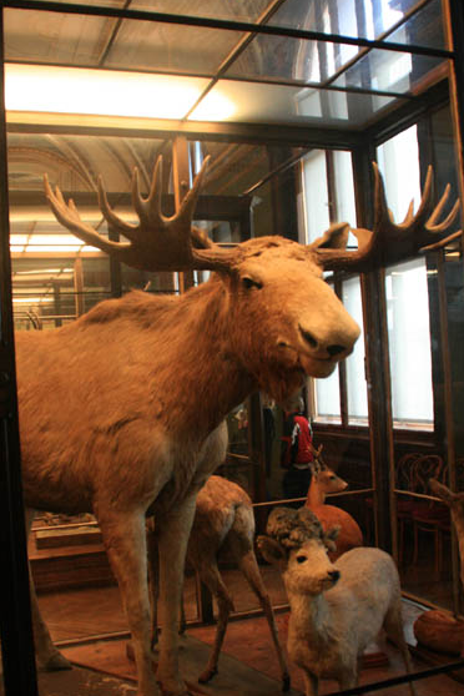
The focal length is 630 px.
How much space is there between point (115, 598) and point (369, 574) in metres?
0.75

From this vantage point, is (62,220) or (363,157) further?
(363,157)

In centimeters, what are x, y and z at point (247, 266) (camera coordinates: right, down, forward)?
(4, -21, 167)

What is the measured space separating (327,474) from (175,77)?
122 centimetres

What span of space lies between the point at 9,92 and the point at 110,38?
1.15ft

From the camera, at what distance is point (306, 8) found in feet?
6.09

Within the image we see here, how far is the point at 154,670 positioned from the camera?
1.66 meters

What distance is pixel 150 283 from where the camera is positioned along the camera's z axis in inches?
68.1

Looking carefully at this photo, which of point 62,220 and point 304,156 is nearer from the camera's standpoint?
point 62,220

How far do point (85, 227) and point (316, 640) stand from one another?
1276 mm

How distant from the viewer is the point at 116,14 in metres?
1.66

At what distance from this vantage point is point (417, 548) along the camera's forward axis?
6.34ft

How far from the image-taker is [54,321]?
5.34 ft

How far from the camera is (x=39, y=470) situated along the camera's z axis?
5.44 feet

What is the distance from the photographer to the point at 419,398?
1931 mm

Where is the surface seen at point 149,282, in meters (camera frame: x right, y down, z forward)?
(-0.23, -0.18, 1.73)

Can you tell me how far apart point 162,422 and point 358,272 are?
2.30 feet

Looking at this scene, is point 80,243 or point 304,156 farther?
point 304,156

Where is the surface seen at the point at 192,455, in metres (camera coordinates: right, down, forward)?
(-0.11, 0.30, 1.77)

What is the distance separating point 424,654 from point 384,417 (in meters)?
0.71

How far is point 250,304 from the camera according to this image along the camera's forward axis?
1648mm
